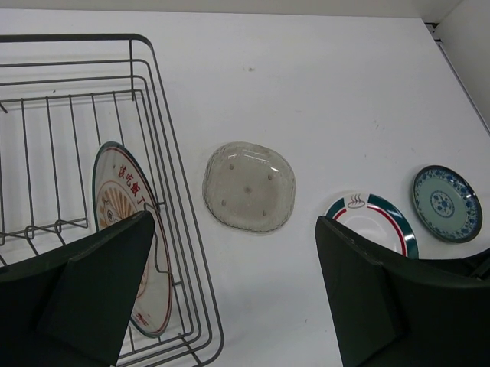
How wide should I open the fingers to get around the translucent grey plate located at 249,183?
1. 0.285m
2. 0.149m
2
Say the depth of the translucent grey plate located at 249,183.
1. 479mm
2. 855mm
1
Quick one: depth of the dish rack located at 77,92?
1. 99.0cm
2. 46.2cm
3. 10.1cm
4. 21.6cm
2
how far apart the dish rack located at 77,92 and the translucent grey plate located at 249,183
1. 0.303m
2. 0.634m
1
